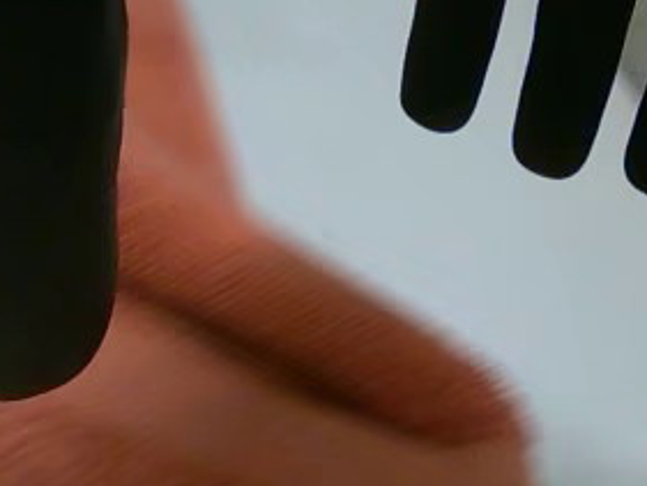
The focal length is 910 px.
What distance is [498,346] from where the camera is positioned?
373 mm

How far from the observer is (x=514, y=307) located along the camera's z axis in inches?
15.66

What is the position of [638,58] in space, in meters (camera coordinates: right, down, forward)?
(0.232, -0.136, 0.657)

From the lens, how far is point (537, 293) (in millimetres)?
415

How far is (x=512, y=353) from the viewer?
375mm

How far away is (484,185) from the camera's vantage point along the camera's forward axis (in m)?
0.448

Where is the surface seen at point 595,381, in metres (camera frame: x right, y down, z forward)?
(0.122, 0.062, 0.393)

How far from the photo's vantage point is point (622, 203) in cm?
52.4

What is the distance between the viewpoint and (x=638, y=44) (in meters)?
0.657

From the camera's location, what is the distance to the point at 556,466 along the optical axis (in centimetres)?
34.3

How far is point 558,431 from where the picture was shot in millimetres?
356
